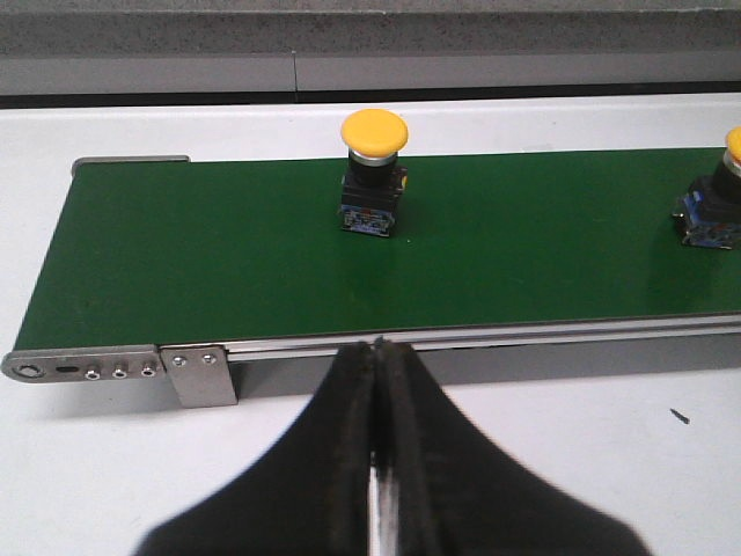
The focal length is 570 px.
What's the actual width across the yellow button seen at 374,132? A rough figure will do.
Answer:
It's about 37 mm across.
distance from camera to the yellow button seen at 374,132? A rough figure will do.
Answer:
The depth is 320 mm.
